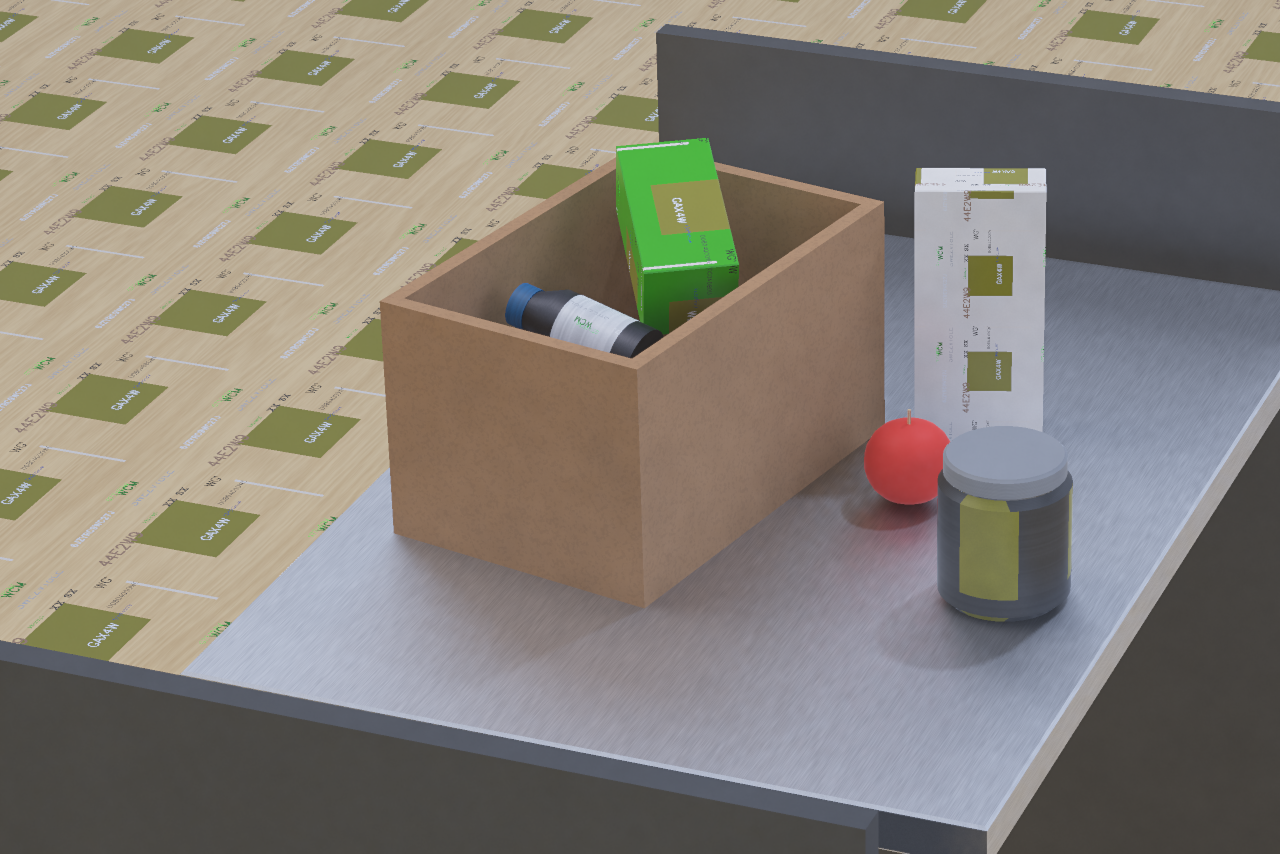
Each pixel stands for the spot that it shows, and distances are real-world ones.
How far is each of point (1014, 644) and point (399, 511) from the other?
0.428m

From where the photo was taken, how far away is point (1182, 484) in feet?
9.491

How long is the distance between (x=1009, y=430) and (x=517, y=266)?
36.6cm

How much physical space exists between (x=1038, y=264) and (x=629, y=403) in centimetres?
34.8

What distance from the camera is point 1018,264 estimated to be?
289.4cm

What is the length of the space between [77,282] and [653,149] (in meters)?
2.287

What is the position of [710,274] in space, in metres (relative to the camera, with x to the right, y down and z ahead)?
(0.046, -0.100, 2.825)

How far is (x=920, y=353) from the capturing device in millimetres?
2929

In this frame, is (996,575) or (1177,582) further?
(1177,582)

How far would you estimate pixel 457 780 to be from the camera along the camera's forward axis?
2353mm

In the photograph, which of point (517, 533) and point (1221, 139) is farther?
point (1221, 139)

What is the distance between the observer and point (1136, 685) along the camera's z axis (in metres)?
3.396

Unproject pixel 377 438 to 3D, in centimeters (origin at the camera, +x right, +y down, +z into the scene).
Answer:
(-28.6, 1.3, 470.0)

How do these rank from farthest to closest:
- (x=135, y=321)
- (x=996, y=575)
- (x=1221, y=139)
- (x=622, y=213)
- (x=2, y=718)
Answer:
(x=135, y=321) > (x=1221, y=139) > (x=622, y=213) > (x=996, y=575) > (x=2, y=718)

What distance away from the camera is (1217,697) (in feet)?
11.060

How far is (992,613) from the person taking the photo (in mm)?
2724

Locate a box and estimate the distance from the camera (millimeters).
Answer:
(979, 297), 2907 millimeters

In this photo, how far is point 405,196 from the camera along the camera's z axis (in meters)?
5.289
